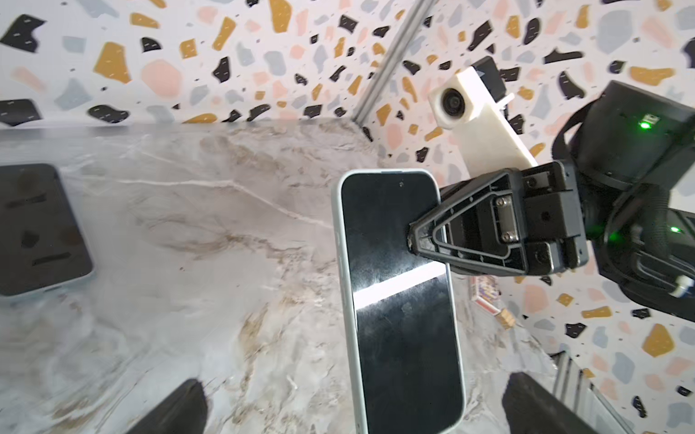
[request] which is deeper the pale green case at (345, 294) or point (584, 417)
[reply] Point (584, 417).
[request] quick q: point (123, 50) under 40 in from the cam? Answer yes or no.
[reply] Yes.
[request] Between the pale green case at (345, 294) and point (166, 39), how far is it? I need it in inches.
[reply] 18.0 in.
